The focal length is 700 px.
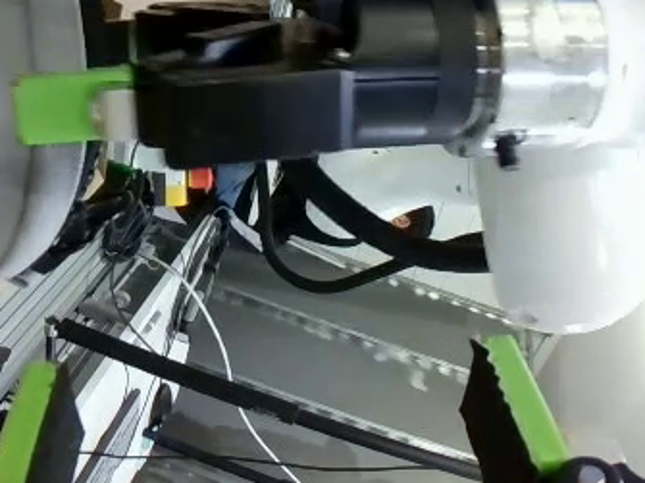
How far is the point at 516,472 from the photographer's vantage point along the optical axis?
0.117m

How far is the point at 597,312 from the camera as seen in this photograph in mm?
318

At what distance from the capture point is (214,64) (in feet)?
0.721

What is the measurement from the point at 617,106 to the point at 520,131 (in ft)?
0.148

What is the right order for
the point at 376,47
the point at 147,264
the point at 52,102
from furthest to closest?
the point at 147,264, the point at 376,47, the point at 52,102

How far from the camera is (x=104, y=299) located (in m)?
1.111

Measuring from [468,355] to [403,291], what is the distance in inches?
26.82

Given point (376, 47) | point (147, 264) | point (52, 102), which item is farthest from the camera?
point (147, 264)

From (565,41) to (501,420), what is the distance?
0.601ft

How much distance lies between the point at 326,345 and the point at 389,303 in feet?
2.174

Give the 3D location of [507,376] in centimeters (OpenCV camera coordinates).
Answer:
(3.6, 2.6, 13.1)

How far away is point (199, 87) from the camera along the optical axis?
0.208 meters

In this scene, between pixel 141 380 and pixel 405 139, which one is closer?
pixel 405 139

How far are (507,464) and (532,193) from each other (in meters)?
0.198

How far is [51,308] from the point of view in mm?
950

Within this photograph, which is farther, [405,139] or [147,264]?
[147,264]

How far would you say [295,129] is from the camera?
0.226m

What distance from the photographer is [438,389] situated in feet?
12.898

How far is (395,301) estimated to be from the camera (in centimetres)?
459.9

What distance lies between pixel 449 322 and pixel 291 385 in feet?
4.214

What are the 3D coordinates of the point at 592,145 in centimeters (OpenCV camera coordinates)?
(11.9, -4.0, 29.0)

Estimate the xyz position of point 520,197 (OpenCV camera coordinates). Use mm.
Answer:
(89, -19, 303)

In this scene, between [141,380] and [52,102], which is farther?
[141,380]
